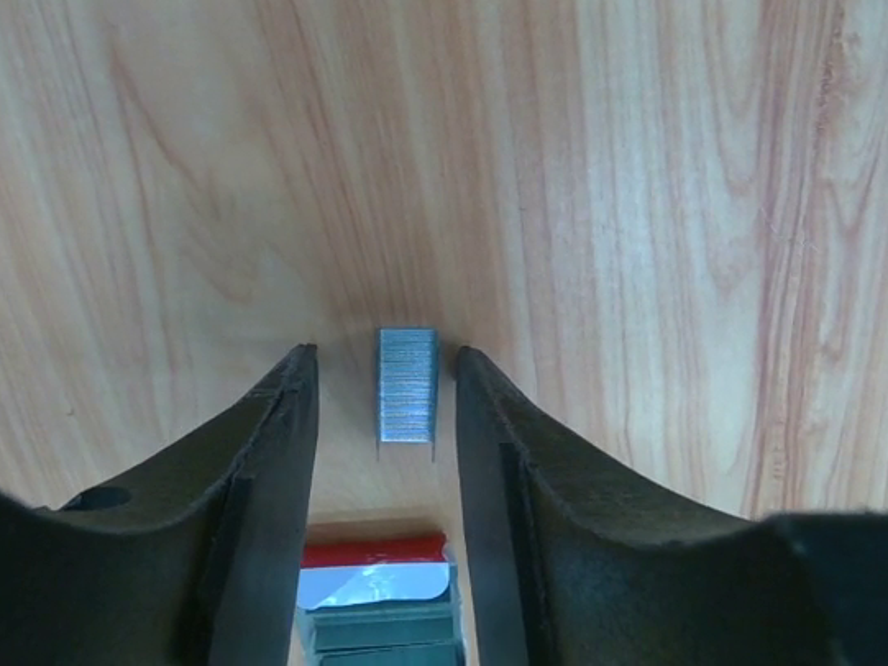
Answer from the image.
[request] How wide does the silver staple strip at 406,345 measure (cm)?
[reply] 1.3 cm
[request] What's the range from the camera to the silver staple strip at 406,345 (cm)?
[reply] 14.9 cm
